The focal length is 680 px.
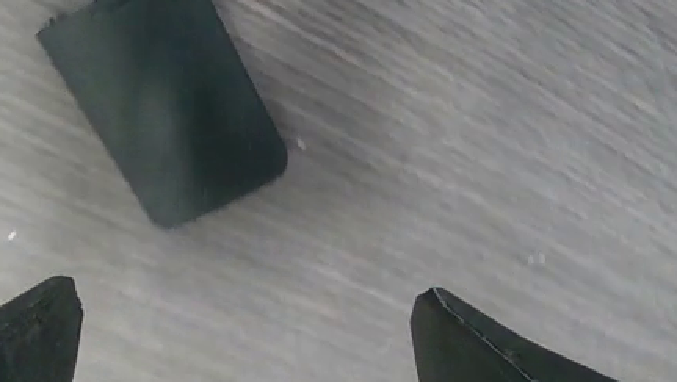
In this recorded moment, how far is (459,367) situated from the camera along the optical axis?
11.5cm

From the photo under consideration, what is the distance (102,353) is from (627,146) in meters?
0.150

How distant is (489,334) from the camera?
11.1cm

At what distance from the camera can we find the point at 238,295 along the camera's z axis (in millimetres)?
182

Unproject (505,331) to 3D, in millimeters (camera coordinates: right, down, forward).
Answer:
(26, 22, 109)

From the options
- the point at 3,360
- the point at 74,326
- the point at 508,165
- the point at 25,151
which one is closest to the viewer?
the point at 3,360

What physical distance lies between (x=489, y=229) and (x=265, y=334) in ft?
0.221

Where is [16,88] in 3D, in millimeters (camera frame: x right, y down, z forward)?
(-76, -24, 153)

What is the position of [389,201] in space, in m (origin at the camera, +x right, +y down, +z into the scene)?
(0.012, 0.003, 0.178)

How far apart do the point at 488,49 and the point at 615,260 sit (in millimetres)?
72

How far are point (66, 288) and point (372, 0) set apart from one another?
0.093 m

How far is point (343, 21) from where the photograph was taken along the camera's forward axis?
0.159 m

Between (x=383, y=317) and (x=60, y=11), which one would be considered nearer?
(x=60, y=11)

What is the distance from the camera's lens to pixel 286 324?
18.8 centimetres

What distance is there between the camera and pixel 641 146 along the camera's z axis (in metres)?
0.183

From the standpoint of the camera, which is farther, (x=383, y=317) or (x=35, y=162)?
(x=383, y=317)

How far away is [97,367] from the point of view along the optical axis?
18.5 centimetres

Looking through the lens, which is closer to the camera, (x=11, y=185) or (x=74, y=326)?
(x=74, y=326)

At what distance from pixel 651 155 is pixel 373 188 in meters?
0.072

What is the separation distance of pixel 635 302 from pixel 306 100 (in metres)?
0.112

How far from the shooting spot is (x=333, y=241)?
180 millimetres

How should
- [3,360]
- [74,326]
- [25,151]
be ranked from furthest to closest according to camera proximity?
[25,151] → [74,326] → [3,360]

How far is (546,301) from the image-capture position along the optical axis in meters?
0.197
